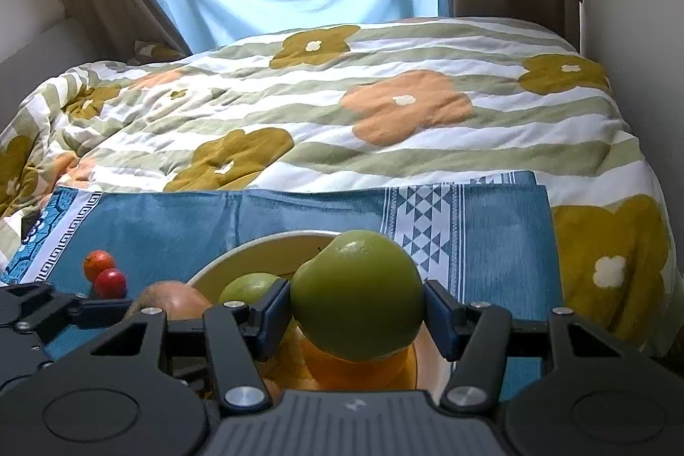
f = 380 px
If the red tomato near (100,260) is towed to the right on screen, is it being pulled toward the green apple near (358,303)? yes
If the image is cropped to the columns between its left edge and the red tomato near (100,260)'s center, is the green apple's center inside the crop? no
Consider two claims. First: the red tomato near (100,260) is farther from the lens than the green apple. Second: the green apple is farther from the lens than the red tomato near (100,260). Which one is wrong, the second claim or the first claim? the second claim
